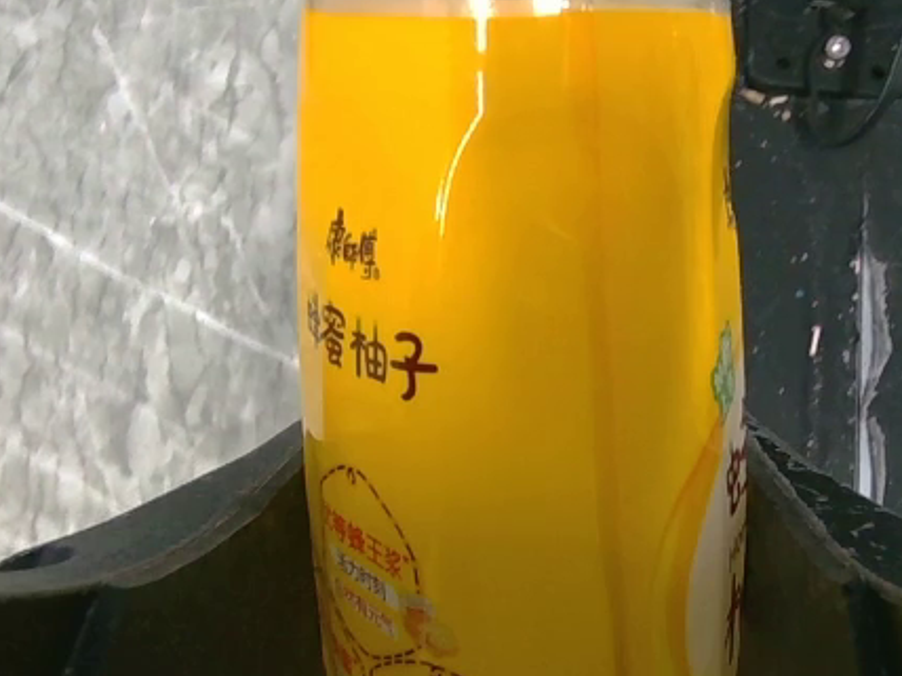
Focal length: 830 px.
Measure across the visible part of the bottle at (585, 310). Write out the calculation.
True size ~ 4.7 cm
Edge pixels: (303, 315), (739, 308)
Size in the image = sqrt((739 - 303)**2 + (315 - 308)**2) = 436 px
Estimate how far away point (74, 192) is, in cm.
33.2
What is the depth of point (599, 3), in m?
0.071
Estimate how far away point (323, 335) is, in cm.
8.6
